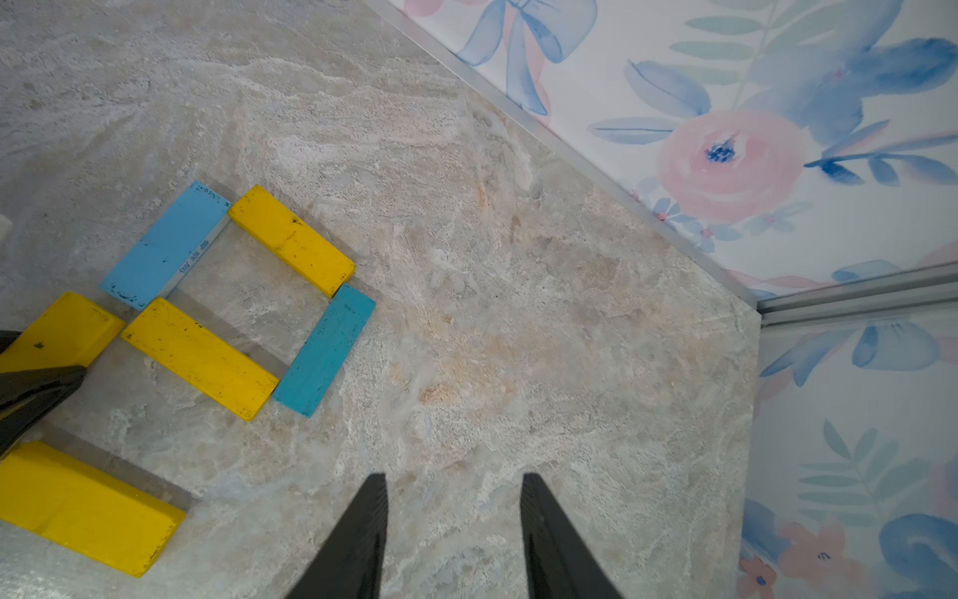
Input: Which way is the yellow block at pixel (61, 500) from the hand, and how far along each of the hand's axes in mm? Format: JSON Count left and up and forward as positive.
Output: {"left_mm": 218, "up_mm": -85, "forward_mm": 53}
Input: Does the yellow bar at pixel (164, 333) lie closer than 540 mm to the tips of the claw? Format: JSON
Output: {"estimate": true}
